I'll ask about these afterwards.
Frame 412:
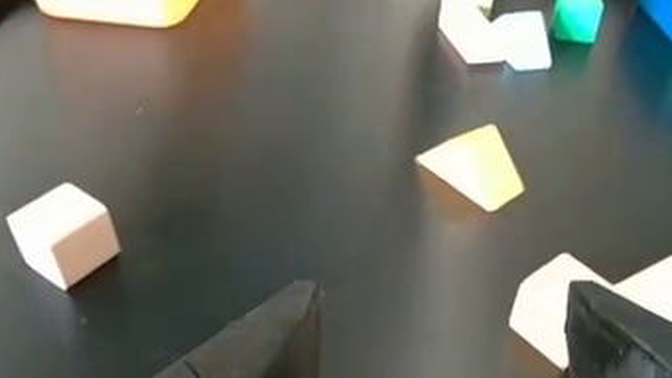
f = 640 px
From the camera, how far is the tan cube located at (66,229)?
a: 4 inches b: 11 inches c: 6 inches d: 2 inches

b

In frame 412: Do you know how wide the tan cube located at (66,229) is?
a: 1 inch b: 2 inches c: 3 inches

b

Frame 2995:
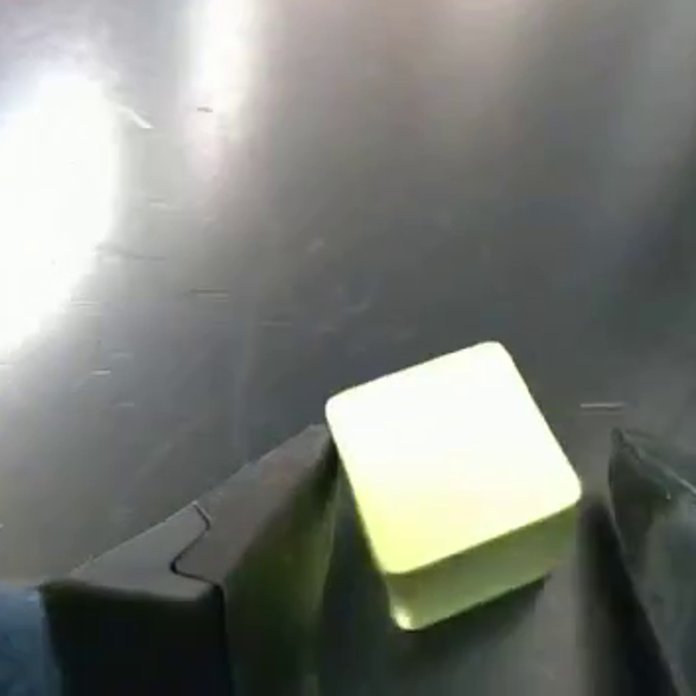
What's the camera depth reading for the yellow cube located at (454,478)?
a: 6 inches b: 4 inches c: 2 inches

b

